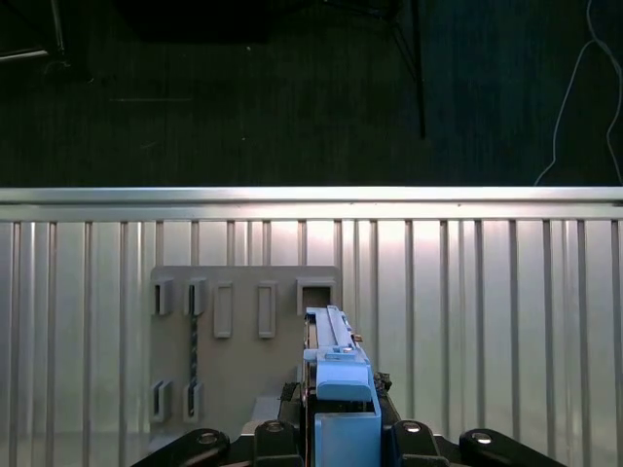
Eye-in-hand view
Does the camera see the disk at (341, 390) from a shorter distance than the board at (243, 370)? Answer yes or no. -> yes
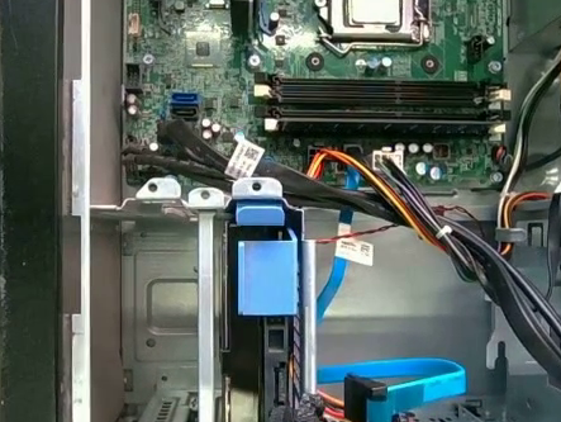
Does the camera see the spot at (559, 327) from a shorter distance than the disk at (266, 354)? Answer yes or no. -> no
